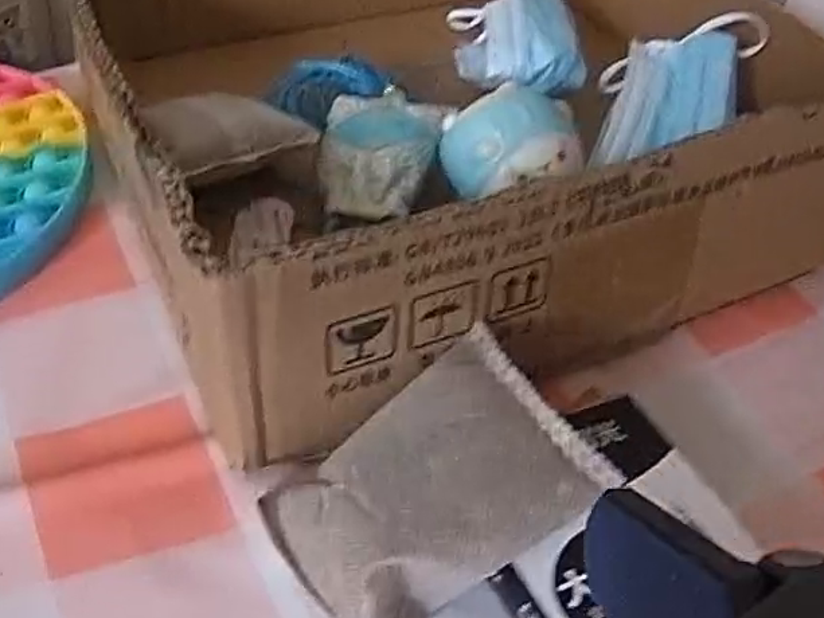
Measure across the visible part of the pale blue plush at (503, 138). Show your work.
Actual size ≈ 4.9 cm
Endpoints: (440, 157), (575, 117)
Apparent size = √((575 - 440)² + (157 - 117)²) = 141 px
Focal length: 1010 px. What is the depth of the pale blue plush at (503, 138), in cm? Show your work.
Depth = focal length · actual size / apparent size = 1010 · 4.9 / 141 = 35.1 cm
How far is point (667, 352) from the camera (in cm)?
32.0
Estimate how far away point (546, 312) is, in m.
0.289
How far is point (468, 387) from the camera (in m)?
0.263
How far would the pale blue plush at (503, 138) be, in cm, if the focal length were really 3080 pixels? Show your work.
Depth = focal length · actual size / apparent size = 3080 · 4.9 / 141 = 107.0 cm
